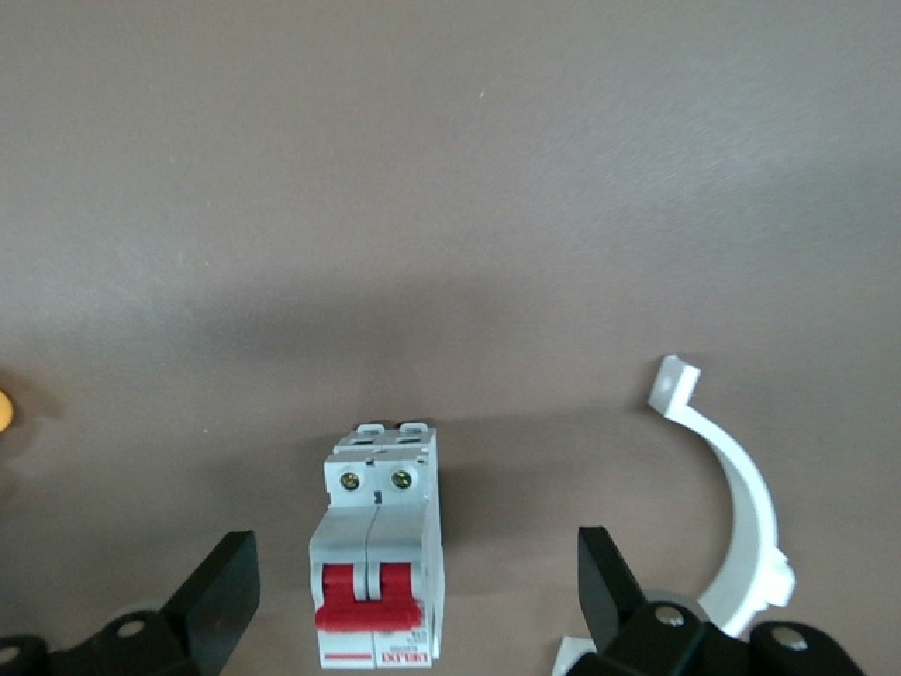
quick check: the circuit breaker near column 373, row 564 left or right of the tool tip

Left

